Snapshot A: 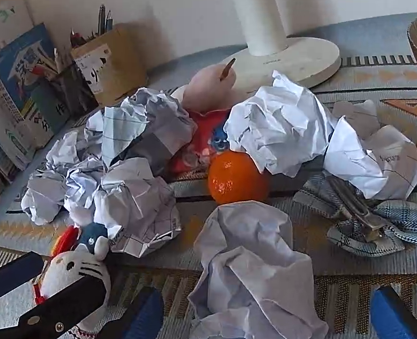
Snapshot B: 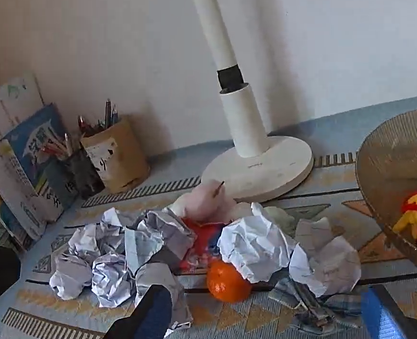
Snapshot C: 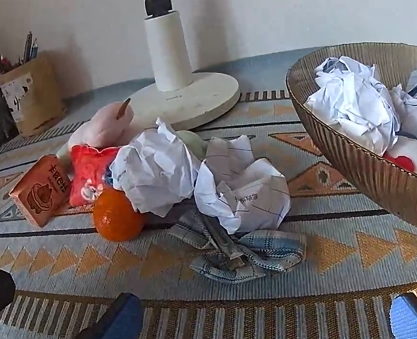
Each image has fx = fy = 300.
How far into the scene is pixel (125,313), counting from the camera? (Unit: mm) Roughly 91 mm.
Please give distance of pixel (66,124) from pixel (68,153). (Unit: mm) Around 190 mm, point to point.
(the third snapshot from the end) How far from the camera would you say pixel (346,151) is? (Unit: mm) About 127 mm from the camera.
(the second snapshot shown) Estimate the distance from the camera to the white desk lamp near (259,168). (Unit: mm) 399 mm or so.
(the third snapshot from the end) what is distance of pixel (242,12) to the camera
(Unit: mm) About 329 mm.
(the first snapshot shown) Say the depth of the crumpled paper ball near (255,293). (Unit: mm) Estimated at 96 mm.
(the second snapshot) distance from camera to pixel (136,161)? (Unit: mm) The camera is 539 mm from pixel (136,161).
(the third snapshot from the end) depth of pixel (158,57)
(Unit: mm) 494 mm from the camera.
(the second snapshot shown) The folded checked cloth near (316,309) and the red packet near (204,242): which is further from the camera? I'd go with the red packet.
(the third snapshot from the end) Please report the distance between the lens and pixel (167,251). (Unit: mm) Roughly 191 mm.
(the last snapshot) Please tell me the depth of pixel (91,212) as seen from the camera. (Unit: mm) It's 241 mm away.
